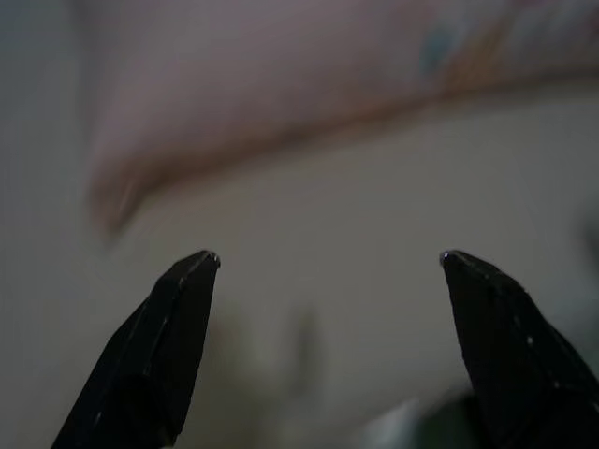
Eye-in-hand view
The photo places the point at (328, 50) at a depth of 0.278m.
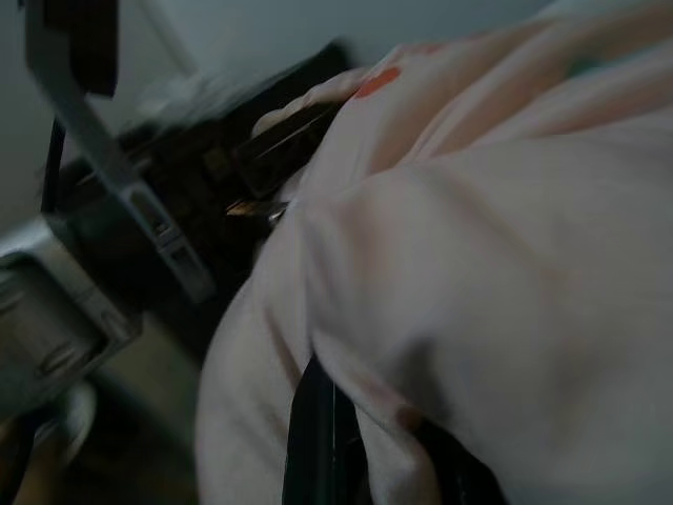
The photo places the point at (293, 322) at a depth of 0.091m.
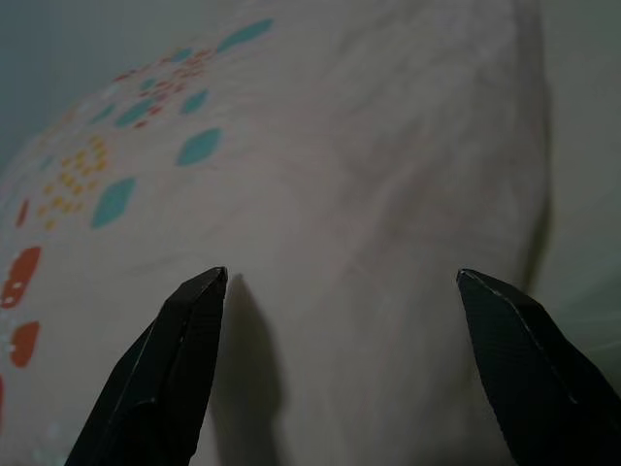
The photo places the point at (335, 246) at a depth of 0.122m.
